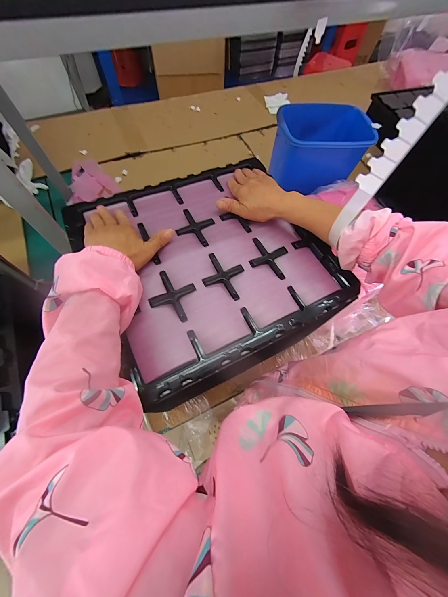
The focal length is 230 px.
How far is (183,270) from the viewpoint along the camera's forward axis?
13.81 inches

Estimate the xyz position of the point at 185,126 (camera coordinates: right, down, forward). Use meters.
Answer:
(-0.153, -0.694, 0.924)

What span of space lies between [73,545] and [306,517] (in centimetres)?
11.6

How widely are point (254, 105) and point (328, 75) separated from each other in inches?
20.52

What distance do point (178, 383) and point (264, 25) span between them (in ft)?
1.744

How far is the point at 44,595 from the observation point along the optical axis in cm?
10.0

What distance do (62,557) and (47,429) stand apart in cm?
7.8

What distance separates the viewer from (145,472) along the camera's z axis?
14.4cm

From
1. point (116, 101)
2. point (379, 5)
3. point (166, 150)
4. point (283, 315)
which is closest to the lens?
point (283, 315)

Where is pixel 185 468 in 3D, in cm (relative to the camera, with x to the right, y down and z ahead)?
(-2.7, 12.3, 16.5)

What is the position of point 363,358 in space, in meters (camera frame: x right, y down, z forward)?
(0.138, 0.059, 0.228)

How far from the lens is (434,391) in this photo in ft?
0.547

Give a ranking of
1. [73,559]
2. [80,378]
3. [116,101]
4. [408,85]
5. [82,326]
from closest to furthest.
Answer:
[73,559], [80,378], [82,326], [408,85], [116,101]

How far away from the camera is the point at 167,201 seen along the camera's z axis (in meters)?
0.413

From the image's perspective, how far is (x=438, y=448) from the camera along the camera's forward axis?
131 millimetres

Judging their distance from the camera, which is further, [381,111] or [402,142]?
[381,111]

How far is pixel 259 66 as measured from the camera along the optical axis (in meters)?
2.052

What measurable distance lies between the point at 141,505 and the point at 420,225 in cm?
38.0

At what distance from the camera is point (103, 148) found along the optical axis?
895mm

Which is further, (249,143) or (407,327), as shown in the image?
(249,143)

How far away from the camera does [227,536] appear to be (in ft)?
0.342

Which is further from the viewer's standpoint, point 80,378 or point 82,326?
point 82,326

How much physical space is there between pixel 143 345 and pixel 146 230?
204 mm
